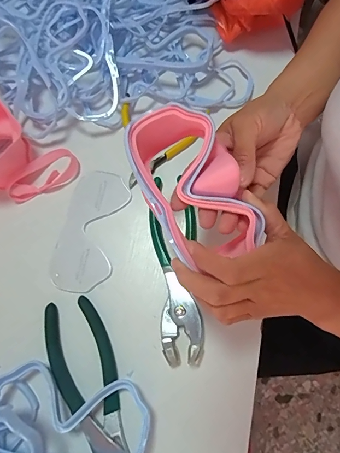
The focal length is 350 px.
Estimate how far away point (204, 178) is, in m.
0.261
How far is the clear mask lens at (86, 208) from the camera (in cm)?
39.0
